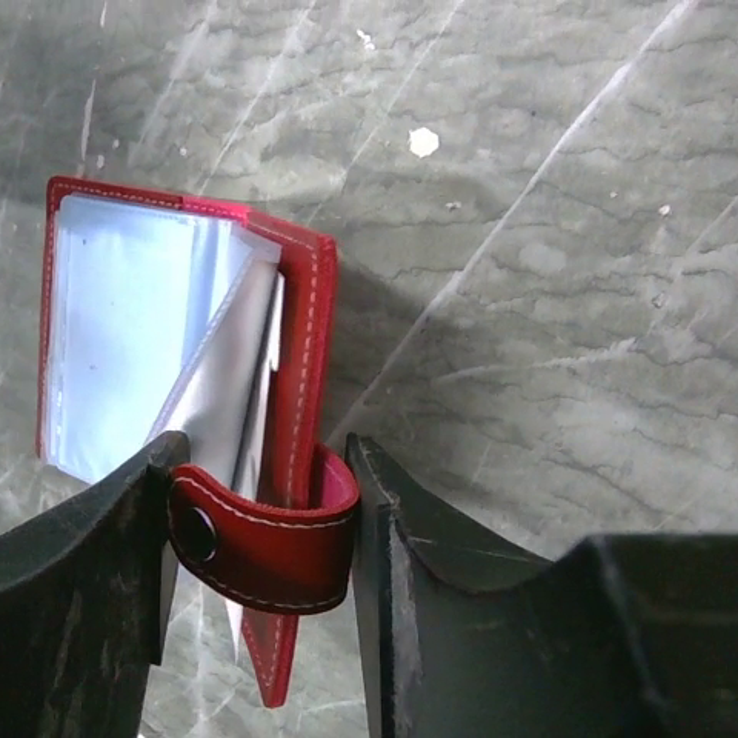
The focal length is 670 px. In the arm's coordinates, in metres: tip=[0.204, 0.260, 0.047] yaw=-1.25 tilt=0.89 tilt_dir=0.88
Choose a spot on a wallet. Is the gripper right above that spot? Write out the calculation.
Wallet: at (186, 306)
Spot straight below the gripper: (283, 442)
Offset right in the picture ≈ -0.047 m
Offset up in the picture ≈ 0.029 m
Picture right, in the arm's axes = (cos(yaw), sin(yaw)) = (cos(-1.25), sin(-1.25)) = (0.315, -0.949)
Picture up, in the arm's axes = (-sin(yaw), cos(yaw)) = (0.949, 0.315)
Move = offset right × picture right + offset up × picture up = -0.047 × (0.315, -0.949) + 0.029 × (0.949, 0.315) = (0.013, 0.054) m
Goal = tip + move = (0.204, 0.260) + (0.013, 0.054) = (0.217, 0.314) m
Length of the move = √(0.013² + 0.054²) = 0.056 m
Lined up (within 0.02 m)? 0.056 ≥ 0.02, so no
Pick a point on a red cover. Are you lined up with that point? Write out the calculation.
Red cover: at (272, 560)
Spot straight below the gripper: (283, 442)
Offset right in the picture ≈ 0.021 m
Offset up in the picture ≈ -0.011 m
Picture right, in the arm's axes = (cos(yaw), sin(yaw)) = (cos(-1.25), sin(-1.25)) = (0.315, -0.949)
Picture up, in the arm's axes = (-sin(yaw), cos(yaw)) = (0.949, 0.315)
Move = offset right × picture right + offset up × picture up = 0.021 × (0.315, -0.949) + (-0.011) × (0.949, 0.315) = (-0.004, -0.023) m
Goal = tip + move = (0.204, 0.260) + (-0.004, -0.023) = (0.200, 0.237) m
Length of the move = √((-0.004)² + (-0.023)²) = 0.023 m
Lined up (within 0.02 m)? 0.023 ≥ 0.02, so no
